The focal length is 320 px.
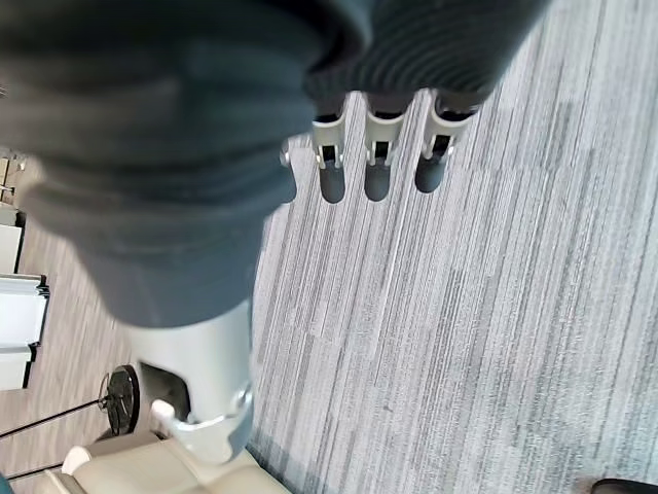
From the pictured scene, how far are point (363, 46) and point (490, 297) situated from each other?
628mm

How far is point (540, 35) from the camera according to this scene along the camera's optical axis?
58.7 centimetres

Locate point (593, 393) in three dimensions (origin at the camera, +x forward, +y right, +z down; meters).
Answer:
(0.491, 0.423, 0.198)

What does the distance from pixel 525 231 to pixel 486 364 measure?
0.814ft

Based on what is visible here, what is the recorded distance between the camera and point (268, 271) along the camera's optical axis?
987 millimetres

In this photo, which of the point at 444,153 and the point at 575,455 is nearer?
the point at 444,153

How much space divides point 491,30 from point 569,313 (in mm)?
602

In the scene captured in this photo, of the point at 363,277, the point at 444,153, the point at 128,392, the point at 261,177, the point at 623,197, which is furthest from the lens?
the point at 128,392

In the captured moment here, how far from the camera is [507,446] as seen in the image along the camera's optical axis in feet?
1.820

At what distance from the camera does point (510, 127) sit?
604mm

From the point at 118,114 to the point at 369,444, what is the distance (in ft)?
2.661

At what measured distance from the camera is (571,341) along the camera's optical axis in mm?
516

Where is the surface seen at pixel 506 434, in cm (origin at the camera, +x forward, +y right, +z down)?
(55.8, 32.8, 29.5)

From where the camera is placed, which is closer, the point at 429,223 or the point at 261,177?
the point at 261,177

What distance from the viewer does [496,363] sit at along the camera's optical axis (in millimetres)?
580

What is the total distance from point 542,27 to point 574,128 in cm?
21.0

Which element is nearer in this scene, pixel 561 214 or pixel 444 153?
pixel 444 153

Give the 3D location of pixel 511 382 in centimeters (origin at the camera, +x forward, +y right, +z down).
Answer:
(56.2, 33.9, 20.6)

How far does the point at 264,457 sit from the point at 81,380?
156.4cm

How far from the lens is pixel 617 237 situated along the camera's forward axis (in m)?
0.494

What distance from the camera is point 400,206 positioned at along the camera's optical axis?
0.735 metres

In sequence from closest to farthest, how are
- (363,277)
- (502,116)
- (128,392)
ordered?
1. (502,116)
2. (363,277)
3. (128,392)

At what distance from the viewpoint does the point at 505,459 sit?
555 millimetres
